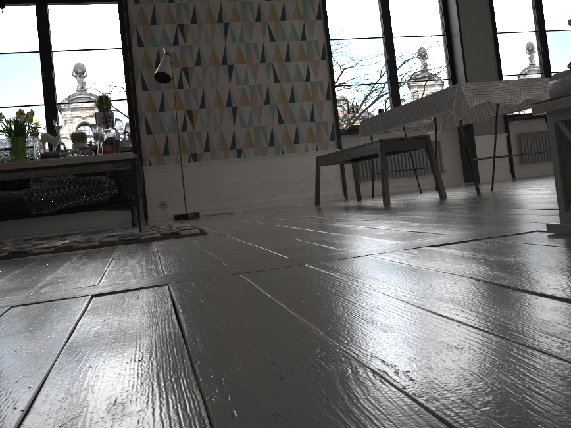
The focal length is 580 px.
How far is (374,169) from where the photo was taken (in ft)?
23.7

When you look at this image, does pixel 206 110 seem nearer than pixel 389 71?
Yes

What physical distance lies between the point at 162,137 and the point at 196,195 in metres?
0.75

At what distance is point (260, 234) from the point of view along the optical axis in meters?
2.48

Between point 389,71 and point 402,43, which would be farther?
point 402,43

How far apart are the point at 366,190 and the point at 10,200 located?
13.8ft

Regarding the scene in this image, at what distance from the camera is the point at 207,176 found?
6545 millimetres

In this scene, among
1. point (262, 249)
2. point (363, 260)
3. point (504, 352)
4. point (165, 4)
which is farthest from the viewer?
point (165, 4)

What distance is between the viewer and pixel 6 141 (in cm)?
358

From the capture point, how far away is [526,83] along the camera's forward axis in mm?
4076

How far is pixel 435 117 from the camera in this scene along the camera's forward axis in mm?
5766

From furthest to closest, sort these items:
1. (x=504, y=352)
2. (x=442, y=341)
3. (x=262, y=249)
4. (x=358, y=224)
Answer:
(x=358, y=224), (x=262, y=249), (x=442, y=341), (x=504, y=352)

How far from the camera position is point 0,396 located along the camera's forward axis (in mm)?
618

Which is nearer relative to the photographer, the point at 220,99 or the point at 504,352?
the point at 504,352

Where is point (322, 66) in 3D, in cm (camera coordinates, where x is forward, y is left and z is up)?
(685, -44, 176)

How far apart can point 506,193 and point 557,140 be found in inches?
98.3

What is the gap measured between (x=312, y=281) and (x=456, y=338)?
50 cm

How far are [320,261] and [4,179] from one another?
326 cm

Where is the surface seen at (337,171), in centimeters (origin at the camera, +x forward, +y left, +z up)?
(691, -62, 50)

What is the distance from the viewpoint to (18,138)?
11.8 ft

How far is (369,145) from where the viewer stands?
4158mm

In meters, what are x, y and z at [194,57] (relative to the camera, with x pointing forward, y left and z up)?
(6.49, 1.03, 1.77)

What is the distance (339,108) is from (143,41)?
33.9 m
